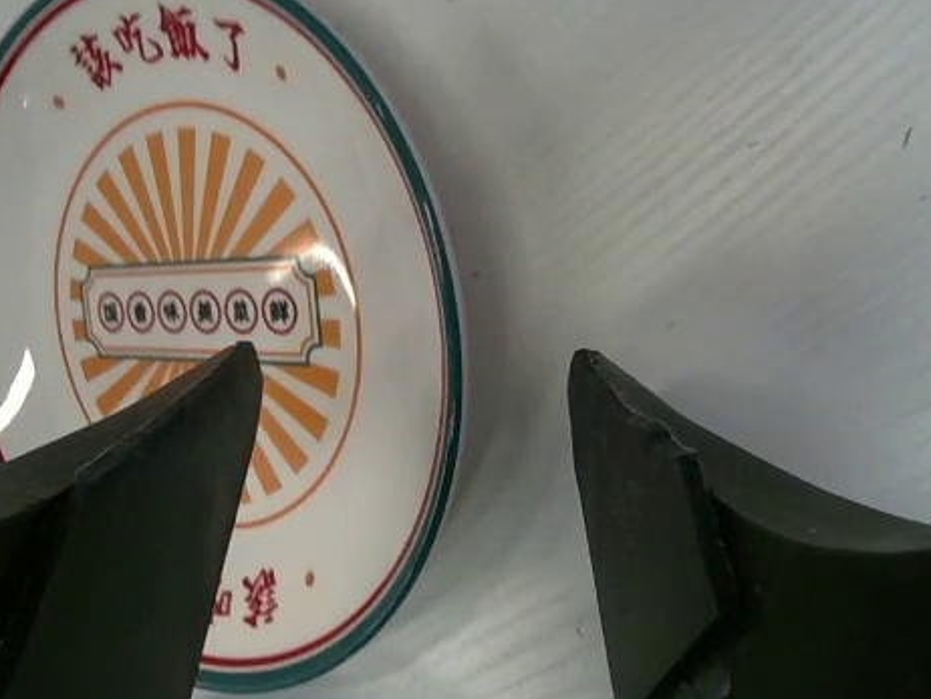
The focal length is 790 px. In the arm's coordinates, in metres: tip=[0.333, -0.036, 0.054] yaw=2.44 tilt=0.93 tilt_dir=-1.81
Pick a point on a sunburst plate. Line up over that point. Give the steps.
Sunburst plate: at (184, 311)
Going straight down, the gripper lands at: (464, 353)
Offset right in the picture ≈ -0.099 m
Offset up in the picture ≈ 0.000 m
Picture right, in the arm's axes = (cos(yaw), sin(yaw)) = (cos(2.44), sin(2.44)) = (-0.764, 0.645)
Picture up, in the arm's axes = (-sin(yaw), cos(yaw)) = (-0.645, -0.764)
Move = offset right · picture right + offset up · picture up = -0.099 · (-0.764, 0.645) + 0.000 · (-0.645, -0.764) = (0.076, -0.064) m
Target = tip + move = (0.333, -0.036) + (0.076, -0.064) = (0.409, -0.100) m
Length of the move = √(0.076² + (-0.064)²) = 0.099 m
Lined up to begin with (within 0.02 m)? 0.099 ≥ 0.02, so no
